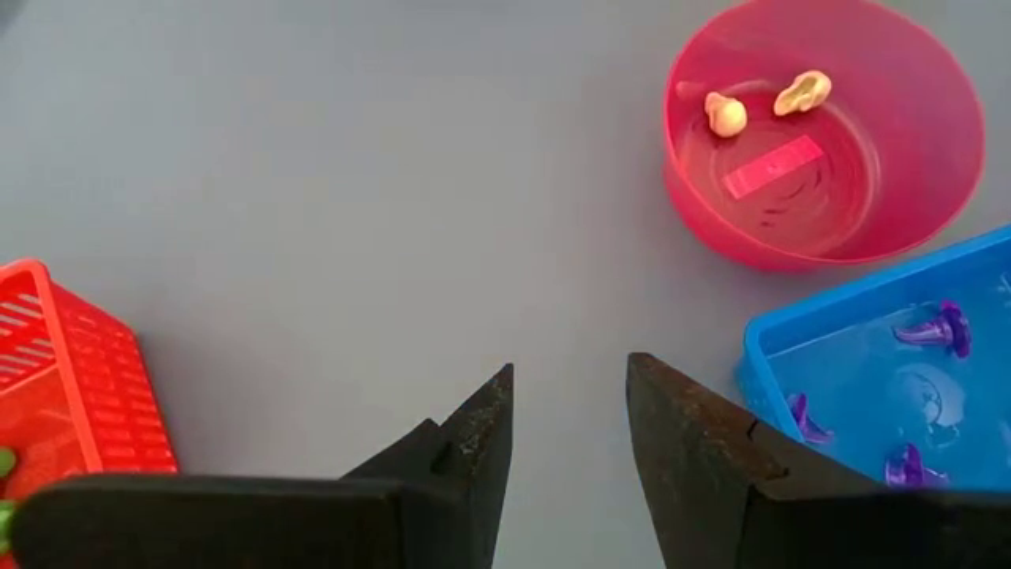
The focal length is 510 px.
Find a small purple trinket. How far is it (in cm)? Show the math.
Location: (945, 331)
Endpoints: (931, 343), (943, 300)
Span in pixels = √((943 − 931)² + (343 − 300)²) = 45 px
Physical span ≈ 1.9 cm
Depth = focal length × physical span ÷ span in pixels = 510 × 1.9 ÷ 45 = 21.5 cm
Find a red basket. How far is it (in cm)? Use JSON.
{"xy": [82, 425], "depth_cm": 17.0}
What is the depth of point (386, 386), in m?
0.223
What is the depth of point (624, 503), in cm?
20.6
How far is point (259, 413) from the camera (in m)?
0.223
